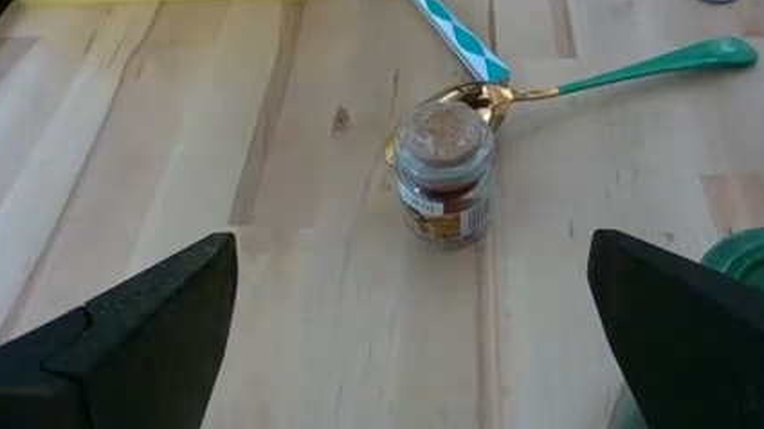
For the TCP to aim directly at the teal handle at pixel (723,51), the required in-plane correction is 17.3 cm to the right and 0.4 cm up.
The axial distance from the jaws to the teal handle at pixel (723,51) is 19.8 cm.
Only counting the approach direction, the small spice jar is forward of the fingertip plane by 11.5 cm.
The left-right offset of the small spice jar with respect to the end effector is 2.0 cm to the right.
